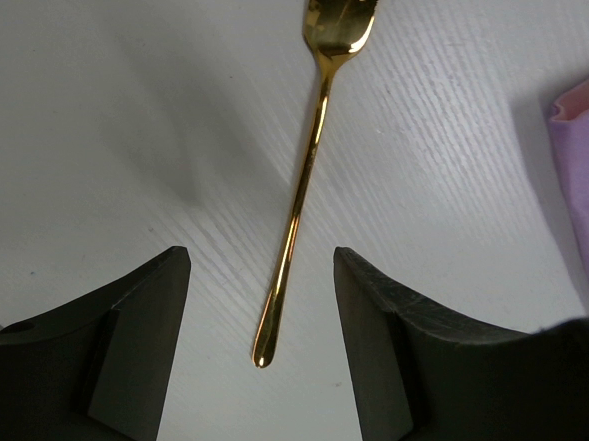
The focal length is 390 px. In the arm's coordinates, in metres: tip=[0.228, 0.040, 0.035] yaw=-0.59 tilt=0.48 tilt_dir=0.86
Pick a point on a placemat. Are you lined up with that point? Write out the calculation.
Placemat: at (576, 166)
Spot straight below the gripper: (256, 225)
Gap right in the picture: about 0.126 m
Gap up in the picture: about 0.029 m
Picture right, in the arm's axes = (cos(yaw), sin(yaw)) = (cos(-0.59), sin(-0.59)) = (0.831, -0.556)
Picture up, in the arm's axes = (-sin(yaw), cos(yaw)) = (0.556, 0.831)
Move = gap right * picture right + gap up * picture up = 0.126 * (0.831, -0.556) + 0.029 * (0.556, 0.831) = (0.121, -0.046) m
Target = tip + move = (0.228, 0.040) + (0.121, -0.046) = (0.349, -0.006) m
Distance to move = sqrt(0.121^2 + (-0.046)^2) = 0.129 m
Lined up (within 0.02 m)? 0.129 >= 0.02, so no
